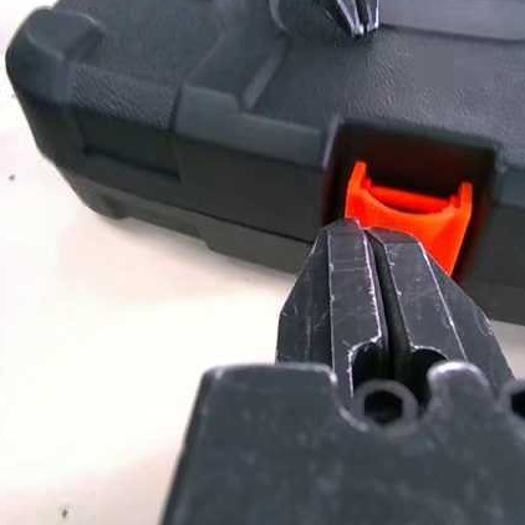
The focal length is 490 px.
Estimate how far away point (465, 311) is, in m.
0.069
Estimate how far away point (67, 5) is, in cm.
14.9
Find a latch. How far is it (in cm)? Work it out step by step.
Position in the image: (409, 195)
Endpoints: (346, 191), (466, 232)
Size in pixels = √((466 − 346)² + (232 − 191)²) = 127 px
Real size ≈ 3.0 cm
Distance = focal length × real size ÷ size in pixels = 490 × 3.0 ÷ 127 = 11.6 cm
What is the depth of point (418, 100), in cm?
12.1
